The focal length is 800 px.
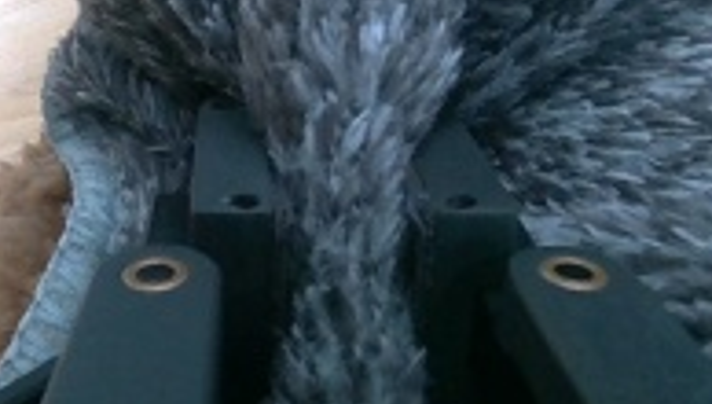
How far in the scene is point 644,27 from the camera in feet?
0.38

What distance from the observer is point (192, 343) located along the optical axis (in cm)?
6.7

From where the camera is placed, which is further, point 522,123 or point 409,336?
point 522,123

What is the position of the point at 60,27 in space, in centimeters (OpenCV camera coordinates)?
(-10.1, -6.0, 26.2)

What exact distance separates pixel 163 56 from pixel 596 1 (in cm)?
5.8

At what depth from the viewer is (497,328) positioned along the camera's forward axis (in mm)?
81

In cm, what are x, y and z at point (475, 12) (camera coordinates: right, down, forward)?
(1.5, -2.4, 10.2)

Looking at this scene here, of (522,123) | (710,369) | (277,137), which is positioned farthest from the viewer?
(522,123)

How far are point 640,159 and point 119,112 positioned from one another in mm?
73

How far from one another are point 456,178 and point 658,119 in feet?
0.12

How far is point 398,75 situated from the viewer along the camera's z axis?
8.9cm

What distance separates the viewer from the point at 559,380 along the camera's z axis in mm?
68

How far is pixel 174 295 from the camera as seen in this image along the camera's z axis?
7.3 centimetres

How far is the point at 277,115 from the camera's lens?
0.295ft

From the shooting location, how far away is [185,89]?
0.369 ft

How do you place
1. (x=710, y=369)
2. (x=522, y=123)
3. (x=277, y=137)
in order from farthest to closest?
(x=522, y=123) > (x=277, y=137) > (x=710, y=369)

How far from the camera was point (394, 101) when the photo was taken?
0.293ft

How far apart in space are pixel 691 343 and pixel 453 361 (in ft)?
0.08

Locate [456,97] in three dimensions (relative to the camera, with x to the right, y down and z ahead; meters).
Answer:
(0.013, -0.014, 0.108)

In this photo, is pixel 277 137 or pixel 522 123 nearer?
pixel 277 137
